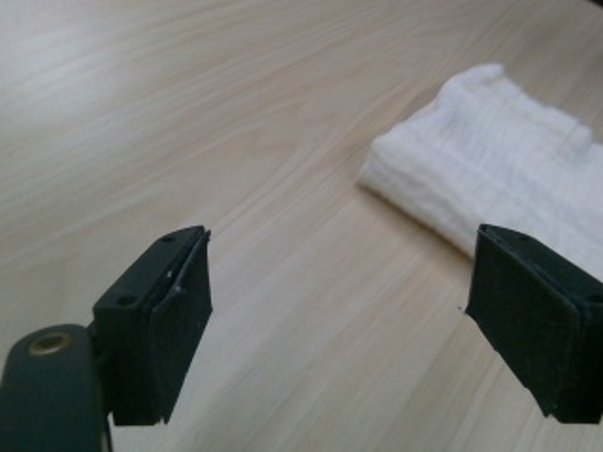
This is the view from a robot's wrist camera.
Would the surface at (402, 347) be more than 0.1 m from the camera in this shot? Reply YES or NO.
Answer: YES
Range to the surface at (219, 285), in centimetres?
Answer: 18.6 cm.
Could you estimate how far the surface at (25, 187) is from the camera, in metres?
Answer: Its depth is about 0.194 m.
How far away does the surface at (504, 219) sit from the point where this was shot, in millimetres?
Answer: The surface at (504, 219) sits about 219 mm away.
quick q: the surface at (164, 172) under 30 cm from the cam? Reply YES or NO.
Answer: YES
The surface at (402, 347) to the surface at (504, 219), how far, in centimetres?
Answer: Just about 9.2 cm.
